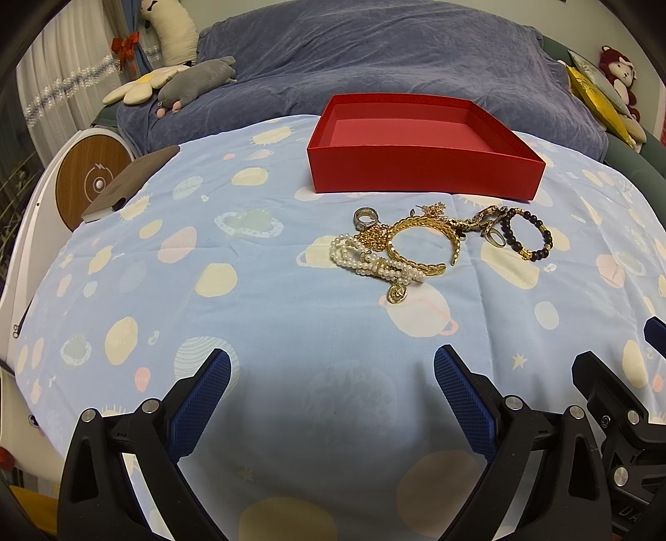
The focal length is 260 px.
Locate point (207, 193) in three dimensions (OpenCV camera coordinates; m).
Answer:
(-0.154, -0.105, 0.273)

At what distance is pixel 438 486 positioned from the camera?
90 mm

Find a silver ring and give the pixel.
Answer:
(366, 217)

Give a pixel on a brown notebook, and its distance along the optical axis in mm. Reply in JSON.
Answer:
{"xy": [129, 183], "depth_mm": 330}

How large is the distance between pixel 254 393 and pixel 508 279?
188mm

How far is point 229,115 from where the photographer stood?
0.758m

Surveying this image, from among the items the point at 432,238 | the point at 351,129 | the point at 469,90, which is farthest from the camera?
the point at 469,90

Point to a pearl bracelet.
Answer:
(375, 262)

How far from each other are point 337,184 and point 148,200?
0.284m

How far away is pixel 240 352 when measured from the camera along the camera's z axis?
0.148 metres

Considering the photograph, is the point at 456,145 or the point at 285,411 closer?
the point at 285,411

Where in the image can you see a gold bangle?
(425,246)

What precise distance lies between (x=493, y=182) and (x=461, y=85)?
802 millimetres

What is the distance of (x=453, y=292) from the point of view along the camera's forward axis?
16.0 cm

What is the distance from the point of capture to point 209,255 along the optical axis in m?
0.204

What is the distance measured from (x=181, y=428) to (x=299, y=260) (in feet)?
0.471

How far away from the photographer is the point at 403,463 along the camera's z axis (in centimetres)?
10.1

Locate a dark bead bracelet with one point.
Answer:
(527, 237)

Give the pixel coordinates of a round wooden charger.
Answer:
(94, 179)

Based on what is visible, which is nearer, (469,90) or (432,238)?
(432,238)

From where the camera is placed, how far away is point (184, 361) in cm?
14.5

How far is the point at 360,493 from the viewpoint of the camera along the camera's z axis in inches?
3.68

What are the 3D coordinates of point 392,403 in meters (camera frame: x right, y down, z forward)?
(0.030, 0.065, 0.122)
